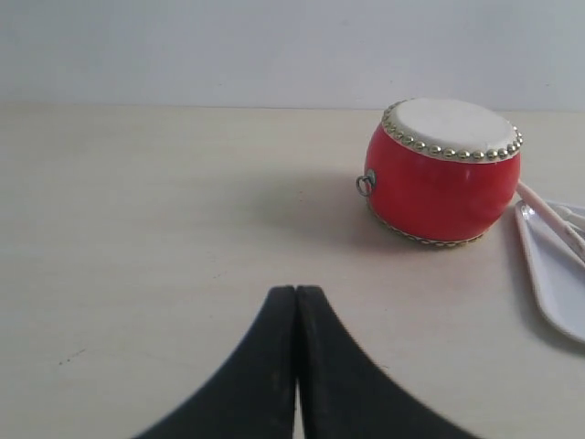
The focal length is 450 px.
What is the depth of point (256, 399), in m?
0.07
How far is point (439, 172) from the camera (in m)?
0.38
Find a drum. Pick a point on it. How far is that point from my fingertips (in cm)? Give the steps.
Where the fingertips would meet: at (297, 319), depth ≈ 12.0 cm
Drum: at (443, 173), depth ≈ 37.5 cm
Forward = object depth - fingertip depth = 37.5 - 12.0 = 25.5 cm
Right of the fingertips ≈ 12.5 cm
Down from the fingertips ≈ -5.3 cm
Total distance = √(forward² + right² + down²) = √(25.5² + 12.5² + (-5.3)²) = 28.9 cm
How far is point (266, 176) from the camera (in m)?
0.52
